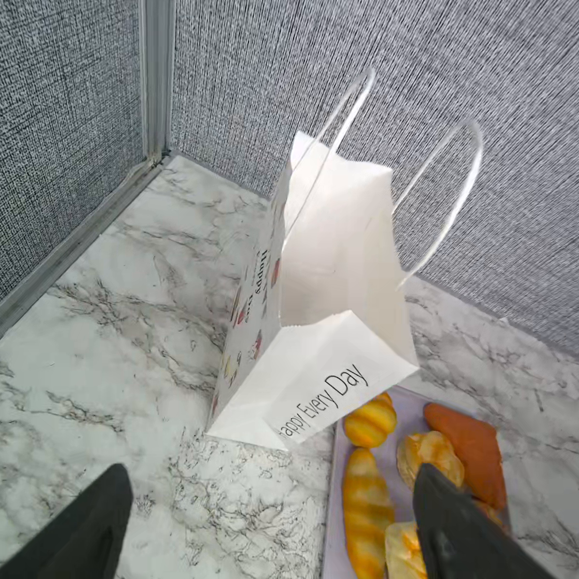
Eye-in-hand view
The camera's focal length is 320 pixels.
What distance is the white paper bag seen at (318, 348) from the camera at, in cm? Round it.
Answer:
23
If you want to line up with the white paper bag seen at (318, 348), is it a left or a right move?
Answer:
right
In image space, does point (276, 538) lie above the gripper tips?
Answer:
no
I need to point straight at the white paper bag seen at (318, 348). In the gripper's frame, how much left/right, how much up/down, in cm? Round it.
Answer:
4 right; 5 down
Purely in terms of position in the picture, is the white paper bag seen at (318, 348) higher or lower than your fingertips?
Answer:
higher
